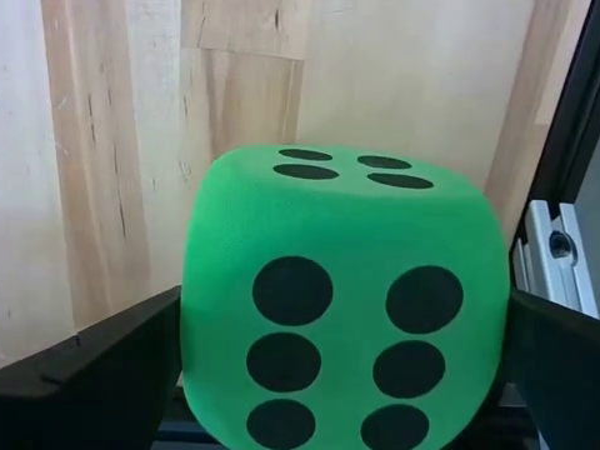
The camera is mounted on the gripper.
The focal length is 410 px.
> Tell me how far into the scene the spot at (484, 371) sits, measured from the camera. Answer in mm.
Looks like 90 mm.
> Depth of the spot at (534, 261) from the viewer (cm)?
Its depth is about 16.3 cm.
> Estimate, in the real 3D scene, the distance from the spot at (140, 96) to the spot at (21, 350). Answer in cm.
Roughly 13.2 cm.
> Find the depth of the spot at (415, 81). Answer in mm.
Close to 147 mm.
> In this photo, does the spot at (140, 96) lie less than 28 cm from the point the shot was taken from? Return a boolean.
true
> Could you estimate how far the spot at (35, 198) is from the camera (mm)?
About 160 mm from the camera.
